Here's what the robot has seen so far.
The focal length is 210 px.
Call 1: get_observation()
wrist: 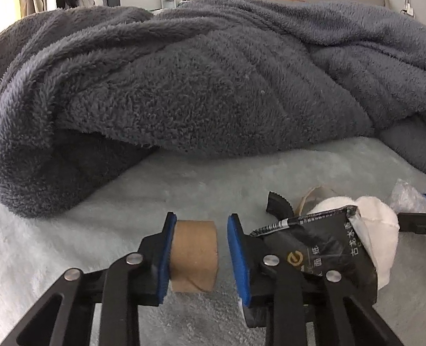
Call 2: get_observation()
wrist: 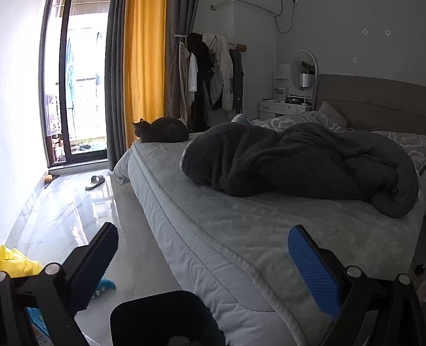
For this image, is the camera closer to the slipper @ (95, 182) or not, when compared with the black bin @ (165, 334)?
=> No
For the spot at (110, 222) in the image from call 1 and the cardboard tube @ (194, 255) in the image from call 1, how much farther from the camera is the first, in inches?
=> 2.5 inches
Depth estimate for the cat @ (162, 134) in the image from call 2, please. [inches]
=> 48.6 inches
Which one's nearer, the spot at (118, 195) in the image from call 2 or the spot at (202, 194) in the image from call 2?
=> The spot at (202, 194) in the image from call 2
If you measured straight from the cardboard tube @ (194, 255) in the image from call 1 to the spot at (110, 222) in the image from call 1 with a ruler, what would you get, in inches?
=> 3.9 inches
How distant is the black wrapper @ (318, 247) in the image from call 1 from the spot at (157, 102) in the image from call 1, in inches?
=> 5.1 inches
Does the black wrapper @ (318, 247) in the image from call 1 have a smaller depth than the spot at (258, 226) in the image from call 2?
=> Yes
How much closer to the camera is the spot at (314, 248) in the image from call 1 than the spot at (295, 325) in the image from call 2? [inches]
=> 5.3 inches
